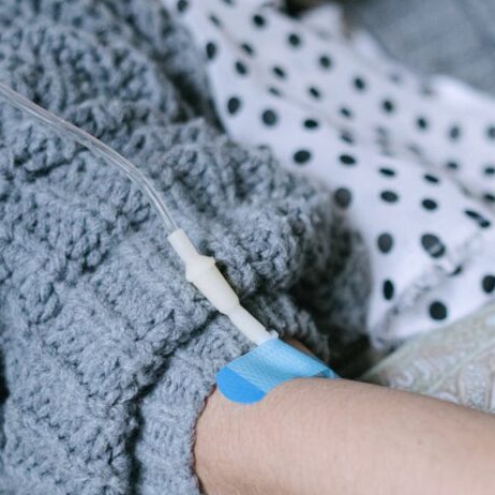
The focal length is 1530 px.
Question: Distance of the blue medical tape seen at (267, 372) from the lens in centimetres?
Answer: 51.6

